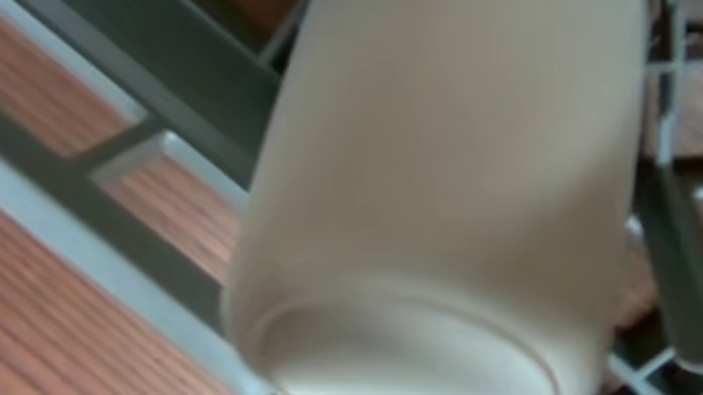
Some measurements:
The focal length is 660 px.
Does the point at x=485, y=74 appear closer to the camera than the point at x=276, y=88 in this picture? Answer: yes
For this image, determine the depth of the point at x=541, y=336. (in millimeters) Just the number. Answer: 84
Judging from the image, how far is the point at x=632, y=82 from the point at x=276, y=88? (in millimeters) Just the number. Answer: 99
